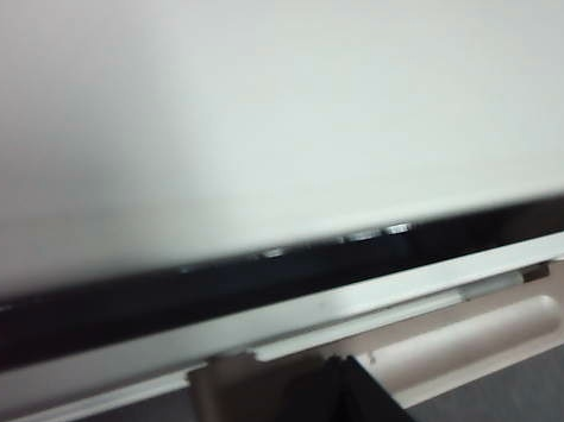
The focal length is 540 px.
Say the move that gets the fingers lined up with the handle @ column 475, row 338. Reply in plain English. The planar move that aligns the end effector with the handle @ column 475, row 338 is 3.5 cm to the right and 0.1 cm up.
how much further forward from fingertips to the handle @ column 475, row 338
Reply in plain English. The approach depth from the fingertips to the handle @ column 475, row 338 is about 2.5 cm.
